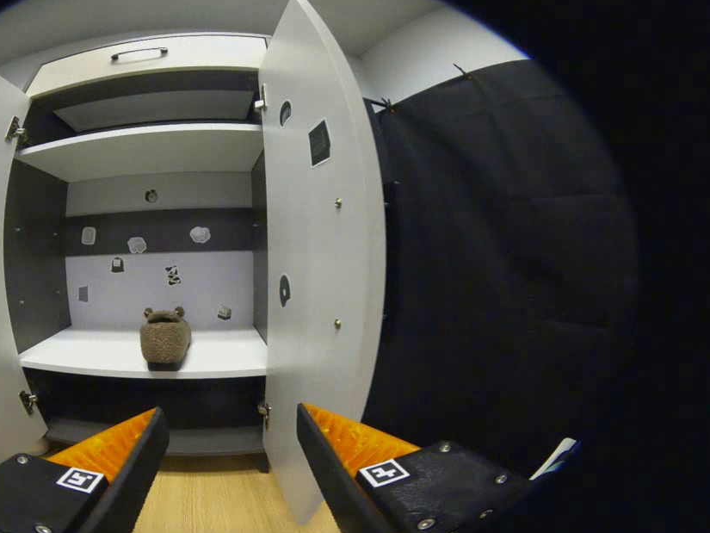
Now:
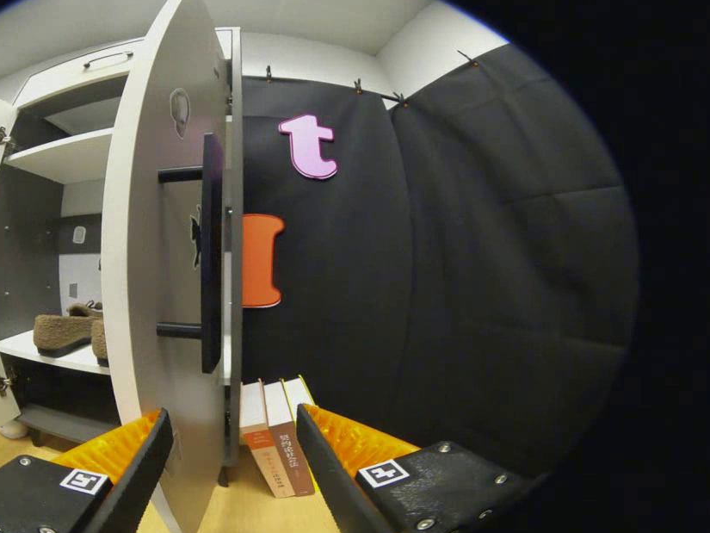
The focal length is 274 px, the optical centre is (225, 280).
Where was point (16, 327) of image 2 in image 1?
[32, 337]
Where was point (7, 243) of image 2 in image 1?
[18, 246]
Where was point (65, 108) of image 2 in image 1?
[80, 101]
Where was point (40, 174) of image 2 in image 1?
[48, 171]
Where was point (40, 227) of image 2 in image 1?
[46, 229]
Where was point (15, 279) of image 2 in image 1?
[28, 286]
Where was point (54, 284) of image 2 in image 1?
[63, 288]
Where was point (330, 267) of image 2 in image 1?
hidden
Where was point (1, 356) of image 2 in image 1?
[24, 371]
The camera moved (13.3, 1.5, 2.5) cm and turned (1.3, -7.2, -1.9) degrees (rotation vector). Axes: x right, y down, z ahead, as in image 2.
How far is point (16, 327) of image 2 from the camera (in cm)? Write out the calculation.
Same point in image 1: (32, 337)
Lens distortion: too large to triangulate
Estimated depth ≈ 51.4 cm
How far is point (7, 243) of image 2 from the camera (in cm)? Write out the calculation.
Same point in image 1: (18, 246)
Lens distortion: too large to triangulate
Estimated depth ≈ 47.9 cm
